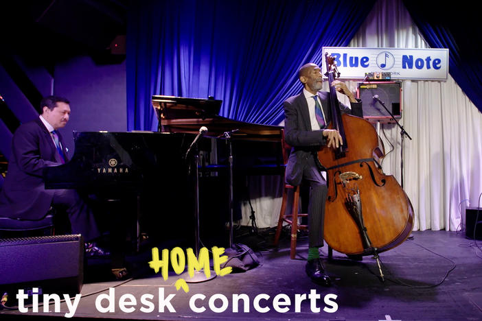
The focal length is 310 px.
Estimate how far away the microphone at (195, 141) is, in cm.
207.2
